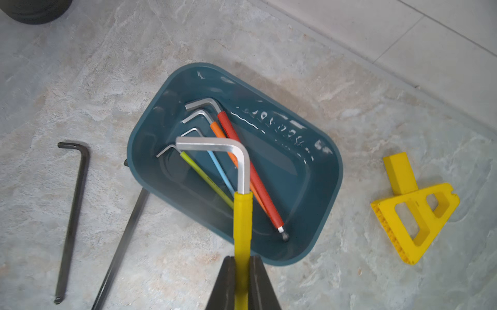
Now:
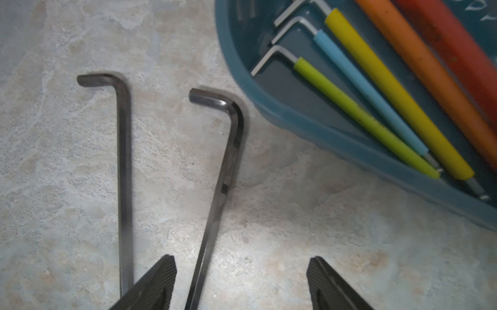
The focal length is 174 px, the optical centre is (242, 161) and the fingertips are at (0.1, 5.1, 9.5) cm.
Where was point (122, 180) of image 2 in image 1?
[75, 205]
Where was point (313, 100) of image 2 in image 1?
[190, 172]
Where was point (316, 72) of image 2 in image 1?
[190, 159]
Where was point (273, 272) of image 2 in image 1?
[160, 264]
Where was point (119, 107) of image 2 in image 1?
[81, 162]
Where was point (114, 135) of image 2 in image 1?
[74, 178]
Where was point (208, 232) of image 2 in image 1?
[124, 239]
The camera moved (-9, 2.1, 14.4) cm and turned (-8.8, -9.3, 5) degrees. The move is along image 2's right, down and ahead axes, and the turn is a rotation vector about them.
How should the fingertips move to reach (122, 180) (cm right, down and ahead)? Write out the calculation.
In image 1: (75, 205)
Lens distortion: small
With the camera's turn undone = (75, 205) rotated by (8.8, 9.3, -5) degrees = (129, 185)
Shift in x = 129 − 122 = 7 px, too small to triangulate
Depth by eye ≈ 14.6 cm
Right of the camera = (x − centre x) × depth / focal length = (122 − 242) × 14.6 / 174 = -10.1 cm
Down from the camera = (y − centre y) × depth / focal length = (180 − 161) × 14.6 / 174 = 1.6 cm
Offset = (right, down, depth) − fingertips = (-10.1, 1.6, 14.6) − (0.1, 5.1, 9.5) = (-10.2, -3.5, 5.1) cm
Would closing now pinch that exact spot? no
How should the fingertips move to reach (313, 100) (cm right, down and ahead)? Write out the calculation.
In image 1: (190, 172)
Lens distortion: small
With the camera's turn undone = (190, 172) rotated by (8.8, 9.3, -5) degrees = (220, 148)
Shift in x = 220 − 313 = -93 px
Pixels from centre = 220 − 242 = -22 px
Depth = (focal length × move right − pixels from centre × move ahead) / shift = (174 × (-9) − (-22) × 14.4) / (-93) = (-1566 − (-316.8)) / (-93) = -1249.2 / (-93) = 13.4 cm
Right of the camera ≈ 5.5 cm
Down from the camera ≈ -4.4 cm
Offset = (right, down, depth) − fingertips = (5.5, -4.4, 13.4) − (0.1, 5.1, 9.5) = (5.4, -9.5, 3.9) cm
Would closing now pinch that exact spot? no
